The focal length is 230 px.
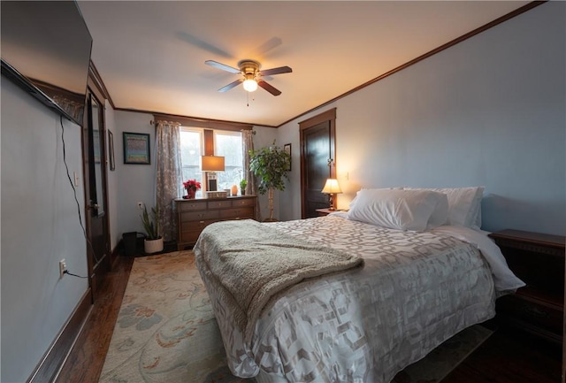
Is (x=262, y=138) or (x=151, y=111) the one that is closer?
(x=151, y=111)

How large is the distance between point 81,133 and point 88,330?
5.66ft

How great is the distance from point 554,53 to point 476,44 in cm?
57

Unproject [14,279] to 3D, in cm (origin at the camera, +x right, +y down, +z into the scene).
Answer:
(-131, 43, 113)

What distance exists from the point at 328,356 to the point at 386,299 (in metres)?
0.41

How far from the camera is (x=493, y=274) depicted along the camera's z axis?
1.61m

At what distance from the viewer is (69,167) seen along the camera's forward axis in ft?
6.16

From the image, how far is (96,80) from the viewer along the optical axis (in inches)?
108

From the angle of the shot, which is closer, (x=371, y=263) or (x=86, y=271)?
(x=371, y=263)

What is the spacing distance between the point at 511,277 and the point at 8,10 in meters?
2.99

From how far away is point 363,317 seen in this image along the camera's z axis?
1.05 m

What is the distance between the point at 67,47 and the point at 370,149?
308cm

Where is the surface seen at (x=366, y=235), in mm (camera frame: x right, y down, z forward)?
(652, 345, 1800)

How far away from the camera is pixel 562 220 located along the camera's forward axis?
167 cm

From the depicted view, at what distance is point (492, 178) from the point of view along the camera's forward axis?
203 centimetres

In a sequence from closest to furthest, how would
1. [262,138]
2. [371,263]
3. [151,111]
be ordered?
[371,263] → [151,111] → [262,138]

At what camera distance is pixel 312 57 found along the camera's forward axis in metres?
2.45

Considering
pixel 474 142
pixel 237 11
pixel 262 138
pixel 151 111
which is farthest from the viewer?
pixel 262 138

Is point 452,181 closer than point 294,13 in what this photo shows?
No

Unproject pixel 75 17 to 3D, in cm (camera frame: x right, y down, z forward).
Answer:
(-132, -111, 147)

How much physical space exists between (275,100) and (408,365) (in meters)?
3.53

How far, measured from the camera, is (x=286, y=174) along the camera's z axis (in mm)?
5117

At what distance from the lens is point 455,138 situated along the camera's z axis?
227 cm
